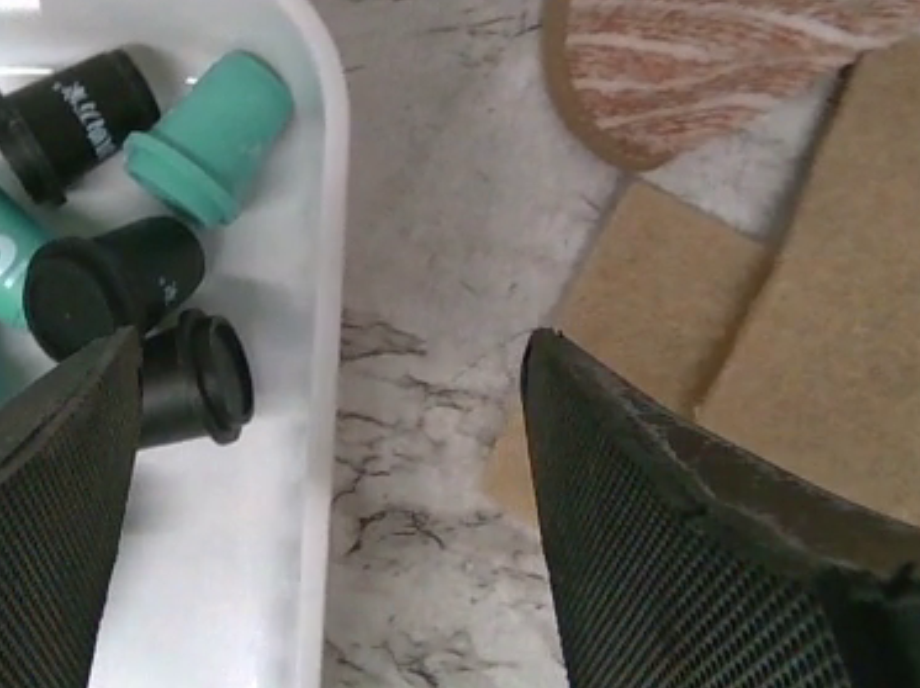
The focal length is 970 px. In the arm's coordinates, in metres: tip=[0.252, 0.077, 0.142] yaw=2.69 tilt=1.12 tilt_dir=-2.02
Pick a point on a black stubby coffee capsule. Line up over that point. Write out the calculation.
Black stubby coffee capsule: pixel (57, 126)
Going straight down, the gripper lands at: (326, 397)
Gap right in the image ≈ -0.072 m
Gap up in the image ≈ 0.074 m
Image right, in the arm's axes = (cos(yaw), sin(yaw)) = (cos(2.69), sin(2.69)) = (-0.900, 0.436)
Image up, in the arm's axes = (-sin(yaw), cos(yaw)) = (-0.436, -0.900)
Move = gap right × image right + gap up × image up = -0.072 × (-0.900, 0.436) + 0.074 × (-0.436, -0.900) = (0.033, -0.098) m
Goal = tip + move = (0.252, 0.077) + (0.033, -0.098) = (0.285, -0.021) m
Length of the move = √(0.033² + (-0.098)²) = 0.103 m
Lined up before the move (within 0.02 m)? 0.103 ≥ 0.02, so no
